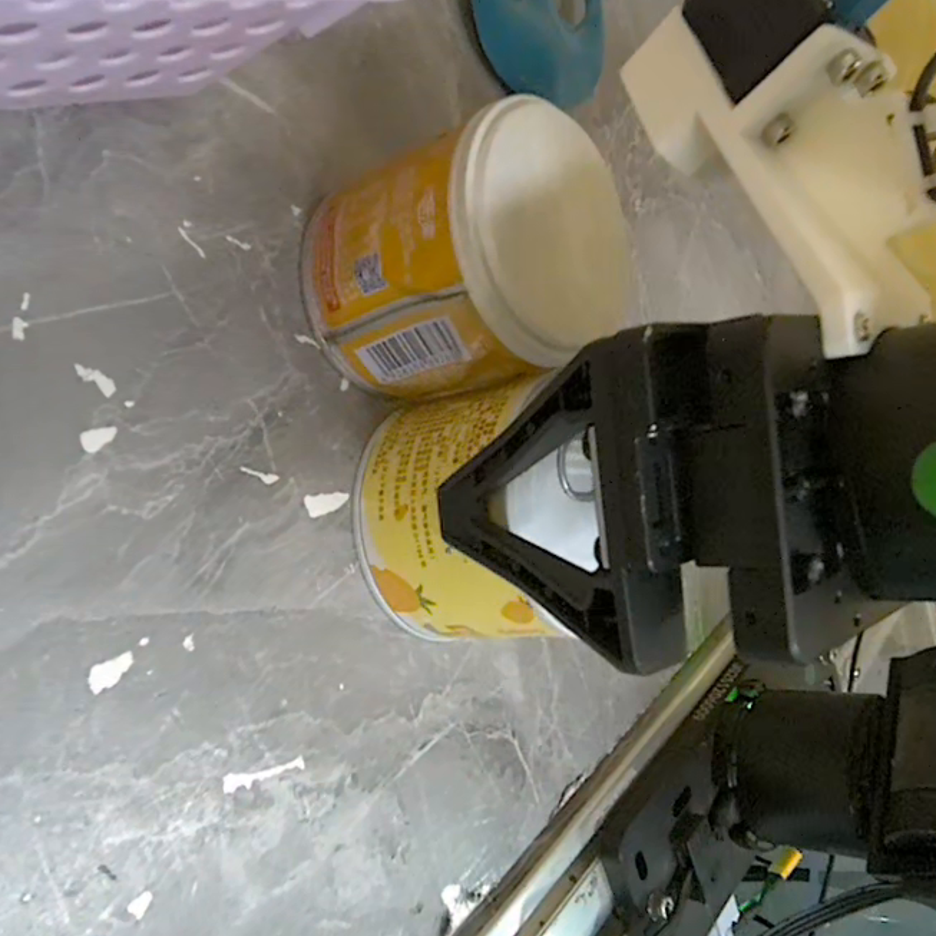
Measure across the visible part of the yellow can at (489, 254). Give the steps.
Physical size ≈ 9.4 cm
Edge pixels: (324, 349), (614, 184)
Size in the image = sqrt((614 - 324)^2 + (349 - 184)^2) = 334 px
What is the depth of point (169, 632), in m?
0.25
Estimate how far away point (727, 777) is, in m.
0.40
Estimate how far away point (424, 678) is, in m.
0.31
